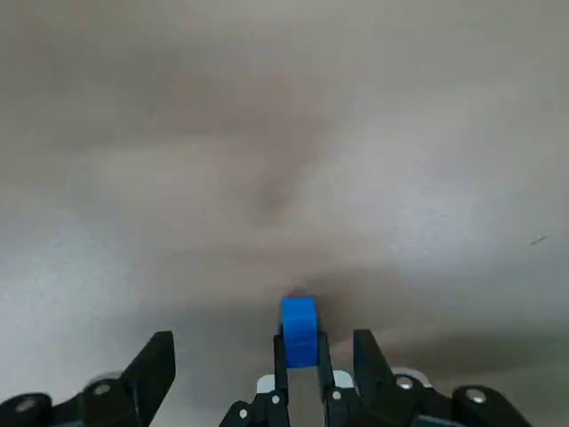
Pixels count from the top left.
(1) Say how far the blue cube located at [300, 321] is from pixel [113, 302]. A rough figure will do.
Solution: 12 cm
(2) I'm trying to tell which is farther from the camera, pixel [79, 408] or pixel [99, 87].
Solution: pixel [99, 87]
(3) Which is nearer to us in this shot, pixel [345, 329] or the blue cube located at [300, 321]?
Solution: the blue cube located at [300, 321]
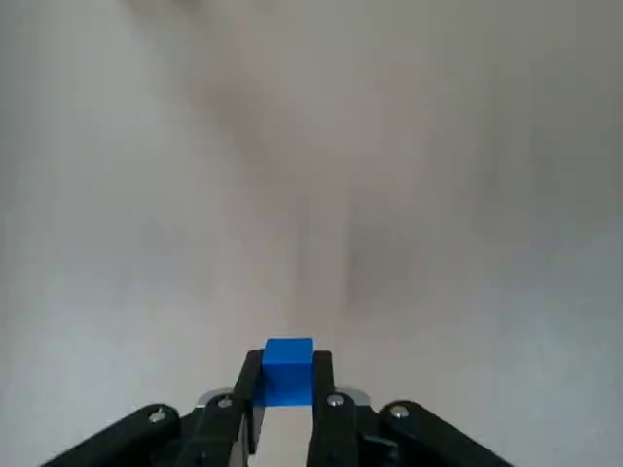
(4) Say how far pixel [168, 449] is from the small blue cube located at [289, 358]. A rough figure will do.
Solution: 5 cm
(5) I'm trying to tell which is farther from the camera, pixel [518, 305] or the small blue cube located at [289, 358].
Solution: pixel [518, 305]
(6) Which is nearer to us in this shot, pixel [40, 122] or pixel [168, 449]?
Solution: pixel [168, 449]
